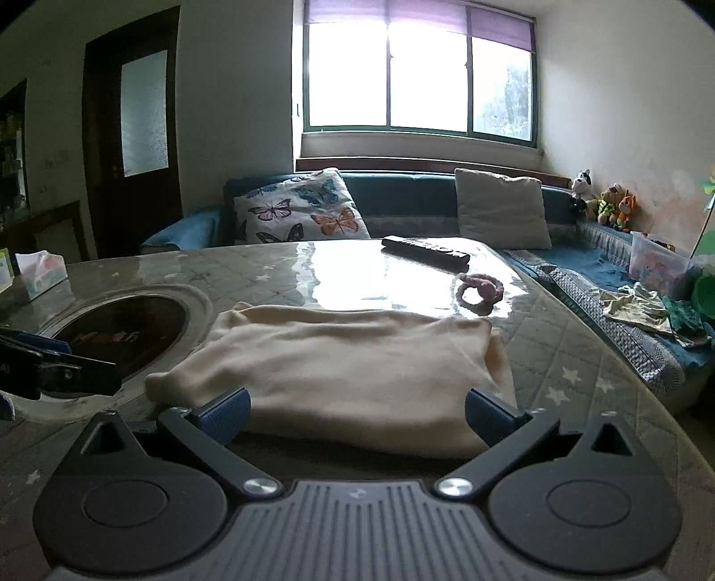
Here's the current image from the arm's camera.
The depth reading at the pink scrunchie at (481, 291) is 0.4 m.
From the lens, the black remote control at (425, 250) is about 0.5 m away.
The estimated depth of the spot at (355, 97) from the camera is 2.3 m.
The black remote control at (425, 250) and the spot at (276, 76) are 1.8 m apart.
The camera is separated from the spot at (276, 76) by 1.6 m.
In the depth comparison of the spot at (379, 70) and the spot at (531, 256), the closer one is the spot at (531, 256).
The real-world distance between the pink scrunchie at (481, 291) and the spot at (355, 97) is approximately 2.6 m.
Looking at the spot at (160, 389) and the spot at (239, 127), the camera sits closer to the spot at (160, 389).
